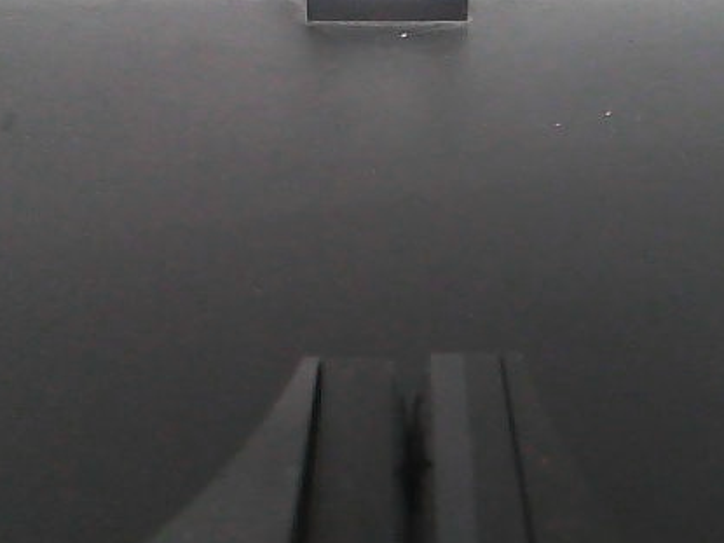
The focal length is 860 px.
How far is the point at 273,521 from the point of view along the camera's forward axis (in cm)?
8.5

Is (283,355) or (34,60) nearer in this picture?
(283,355)

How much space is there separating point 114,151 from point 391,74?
224 mm

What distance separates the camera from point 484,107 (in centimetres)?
60.3

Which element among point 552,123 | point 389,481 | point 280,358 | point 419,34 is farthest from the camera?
point 419,34

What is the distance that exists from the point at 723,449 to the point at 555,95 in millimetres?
356

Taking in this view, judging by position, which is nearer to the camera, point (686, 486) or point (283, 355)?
point (686, 486)

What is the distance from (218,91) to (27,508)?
0.374 m

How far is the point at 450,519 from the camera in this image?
0.288ft

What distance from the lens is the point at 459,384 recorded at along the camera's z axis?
0.108 metres

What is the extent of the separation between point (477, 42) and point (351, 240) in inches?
13.17

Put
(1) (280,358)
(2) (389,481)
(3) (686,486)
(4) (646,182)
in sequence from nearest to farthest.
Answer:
(2) (389,481), (3) (686,486), (1) (280,358), (4) (646,182)

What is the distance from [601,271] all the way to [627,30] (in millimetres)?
405

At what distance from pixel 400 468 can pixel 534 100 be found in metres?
0.554

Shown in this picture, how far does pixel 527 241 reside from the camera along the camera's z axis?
0.450 m

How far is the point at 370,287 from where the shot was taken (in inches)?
16.34

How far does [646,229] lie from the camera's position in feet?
1.516

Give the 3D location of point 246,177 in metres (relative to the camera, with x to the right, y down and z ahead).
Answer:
(-0.067, -0.055, 0.508)

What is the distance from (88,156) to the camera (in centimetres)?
52.8

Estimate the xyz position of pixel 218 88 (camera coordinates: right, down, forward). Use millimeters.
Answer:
(-103, -132, 623)

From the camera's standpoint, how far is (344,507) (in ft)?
0.292

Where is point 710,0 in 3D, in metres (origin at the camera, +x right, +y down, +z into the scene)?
(0.348, -0.270, 0.833)

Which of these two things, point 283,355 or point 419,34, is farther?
point 419,34
